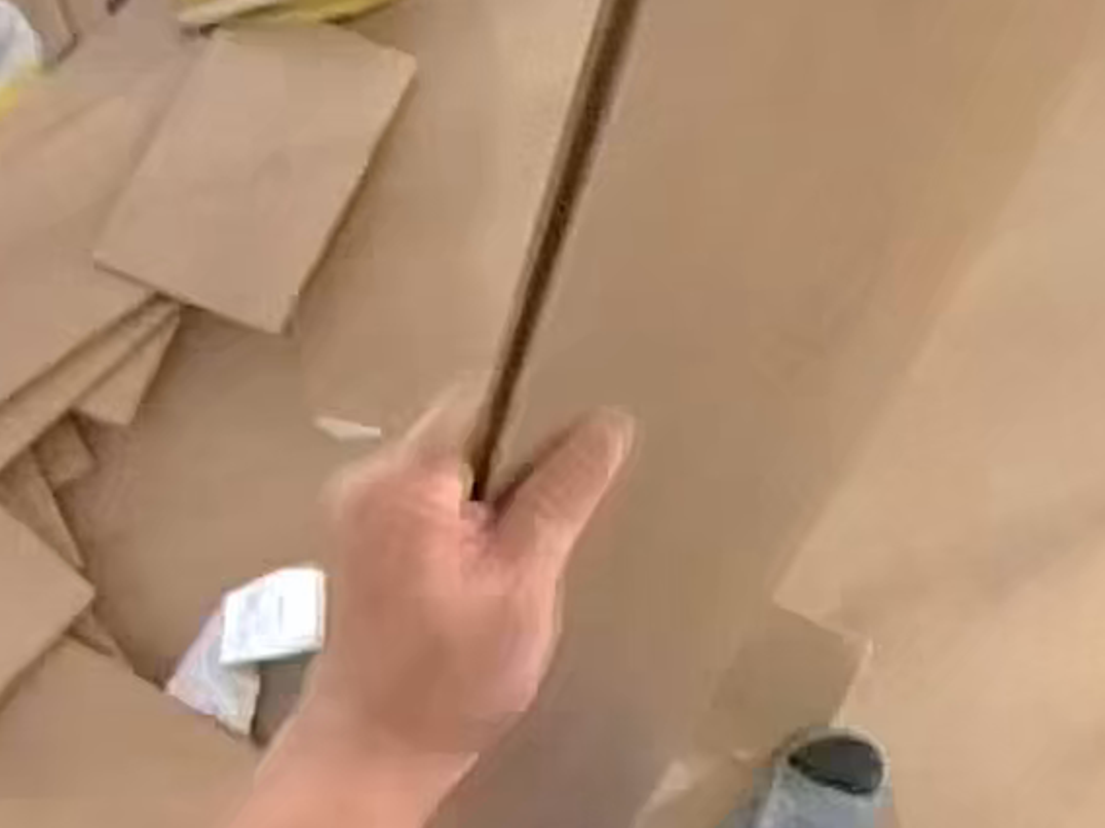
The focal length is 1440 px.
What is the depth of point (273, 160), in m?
1.468
